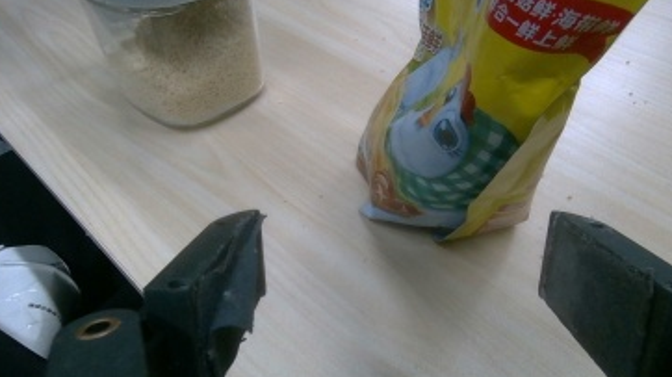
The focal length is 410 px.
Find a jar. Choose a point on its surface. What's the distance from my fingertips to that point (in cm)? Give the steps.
Where the fingertips would meet: pixel (397, 229), depth ≈ 11.2 cm
Jar: pixel (180, 58), depth ≈ 20.1 cm
Ahead = object depth - fingertip depth = 20.1 - 11.2 = 8.9 cm
Right of the fingertips ≈ -10.1 cm
Down from the fingertips ≈ -8.0 cm
Total distance = √(ahead² + right² + down²) = √(8.9² + (-10.1)² + (-8.0)²) = 15.7 cm
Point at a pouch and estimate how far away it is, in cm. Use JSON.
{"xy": [478, 103], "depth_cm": 10.2}
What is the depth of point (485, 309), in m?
0.167
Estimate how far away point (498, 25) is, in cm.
8.6
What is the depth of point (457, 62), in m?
0.121
